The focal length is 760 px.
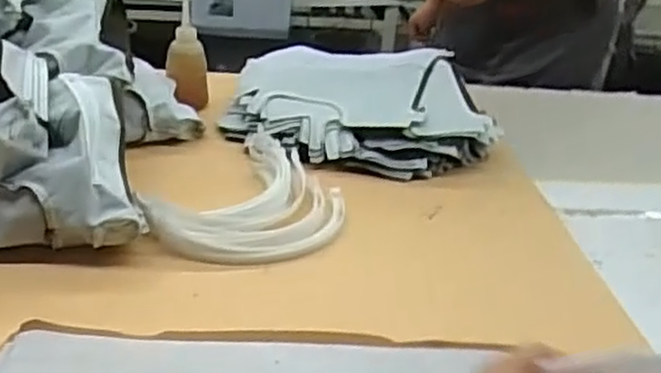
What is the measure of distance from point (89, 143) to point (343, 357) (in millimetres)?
356

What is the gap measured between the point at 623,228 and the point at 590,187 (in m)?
0.391

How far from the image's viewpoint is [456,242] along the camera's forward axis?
82.9cm

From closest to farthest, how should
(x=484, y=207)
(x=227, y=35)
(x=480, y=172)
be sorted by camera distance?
(x=484, y=207) < (x=480, y=172) < (x=227, y=35)

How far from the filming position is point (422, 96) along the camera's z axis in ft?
3.437

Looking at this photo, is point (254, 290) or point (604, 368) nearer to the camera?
point (604, 368)

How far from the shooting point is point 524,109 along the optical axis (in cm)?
133.1

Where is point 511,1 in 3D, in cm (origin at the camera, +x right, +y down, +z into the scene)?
(32.1, -32.8, 137.3)

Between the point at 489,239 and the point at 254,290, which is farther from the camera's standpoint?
the point at 489,239

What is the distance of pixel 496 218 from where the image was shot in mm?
882

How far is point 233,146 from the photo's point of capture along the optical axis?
1045mm

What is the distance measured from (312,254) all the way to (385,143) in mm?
244

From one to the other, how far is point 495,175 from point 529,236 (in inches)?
6.78

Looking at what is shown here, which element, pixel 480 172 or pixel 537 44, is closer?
pixel 480 172

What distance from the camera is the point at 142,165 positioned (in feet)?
3.208

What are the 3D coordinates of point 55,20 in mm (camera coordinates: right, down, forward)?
(-361, -218, 977)

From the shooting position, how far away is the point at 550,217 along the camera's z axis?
2.937ft

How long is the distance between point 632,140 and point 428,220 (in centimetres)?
52.4

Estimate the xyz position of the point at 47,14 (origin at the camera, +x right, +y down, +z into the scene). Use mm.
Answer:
(-390, -237, 1025)

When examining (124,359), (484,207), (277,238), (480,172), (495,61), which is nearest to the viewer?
(124,359)

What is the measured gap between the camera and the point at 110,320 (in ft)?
2.233

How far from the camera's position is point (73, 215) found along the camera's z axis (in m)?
0.731

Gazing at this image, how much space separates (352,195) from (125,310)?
331mm
